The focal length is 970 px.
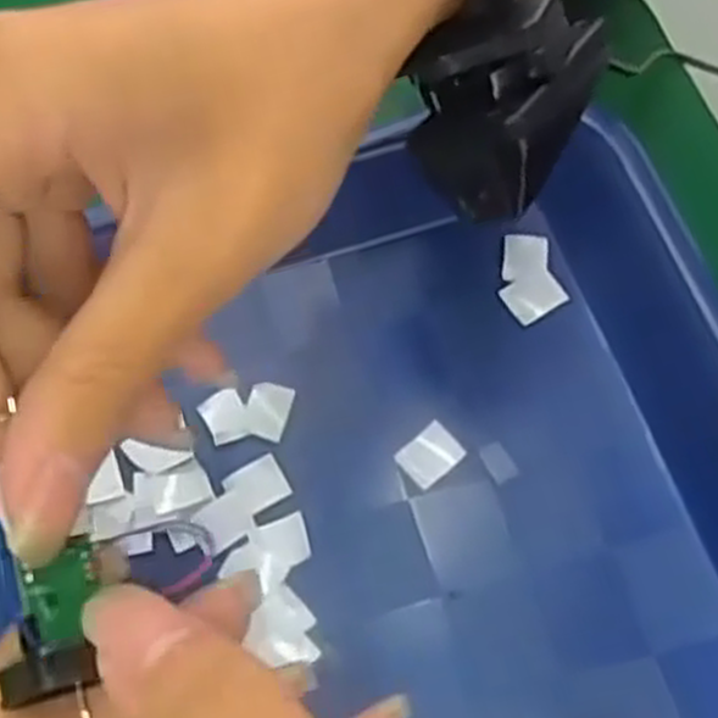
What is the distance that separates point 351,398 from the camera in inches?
13.77

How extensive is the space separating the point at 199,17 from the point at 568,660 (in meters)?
0.23

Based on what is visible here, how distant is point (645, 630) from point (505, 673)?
4.5 centimetres

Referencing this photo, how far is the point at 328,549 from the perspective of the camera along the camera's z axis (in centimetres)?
33.1

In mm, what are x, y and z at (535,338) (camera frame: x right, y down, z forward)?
(61, -9, 358)

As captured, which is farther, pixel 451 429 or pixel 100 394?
pixel 451 429

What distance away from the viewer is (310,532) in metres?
0.33

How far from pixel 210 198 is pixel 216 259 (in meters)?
0.01

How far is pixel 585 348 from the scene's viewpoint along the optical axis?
1.167 feet

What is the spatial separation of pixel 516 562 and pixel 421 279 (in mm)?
100

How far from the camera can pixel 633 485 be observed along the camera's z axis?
13.45 inches

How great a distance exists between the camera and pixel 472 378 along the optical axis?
0.35m

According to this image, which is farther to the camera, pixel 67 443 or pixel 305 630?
pixel 305 630

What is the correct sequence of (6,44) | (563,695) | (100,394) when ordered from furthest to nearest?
(563,695), (100,394), (6,44)

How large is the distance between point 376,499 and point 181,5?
8.11 inches

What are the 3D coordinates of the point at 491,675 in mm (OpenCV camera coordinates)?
(38, 93, 321)

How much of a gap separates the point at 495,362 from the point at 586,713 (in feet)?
0.36

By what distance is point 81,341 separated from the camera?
6.61 inches

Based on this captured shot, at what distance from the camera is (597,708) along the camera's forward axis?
12.52 inches

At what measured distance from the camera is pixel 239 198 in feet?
0.57

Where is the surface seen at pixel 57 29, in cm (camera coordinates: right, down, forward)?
(-5.1, -5.5, 15.2)

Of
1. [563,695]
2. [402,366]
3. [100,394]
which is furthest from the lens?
[402,366]
